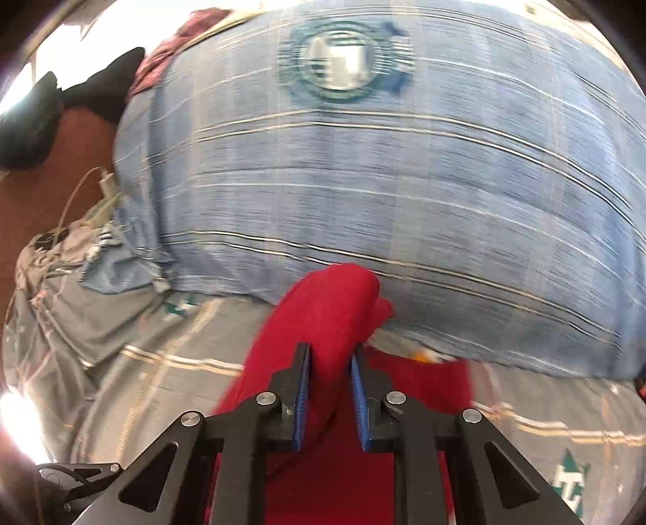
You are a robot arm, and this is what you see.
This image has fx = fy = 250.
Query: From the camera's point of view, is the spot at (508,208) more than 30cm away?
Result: No.
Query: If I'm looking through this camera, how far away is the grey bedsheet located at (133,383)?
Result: 24.7cm.
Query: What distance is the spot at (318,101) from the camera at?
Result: 23.1cm.
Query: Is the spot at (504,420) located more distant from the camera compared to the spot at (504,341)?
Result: No.
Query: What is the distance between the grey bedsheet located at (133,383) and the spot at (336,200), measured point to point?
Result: 36.1cm.
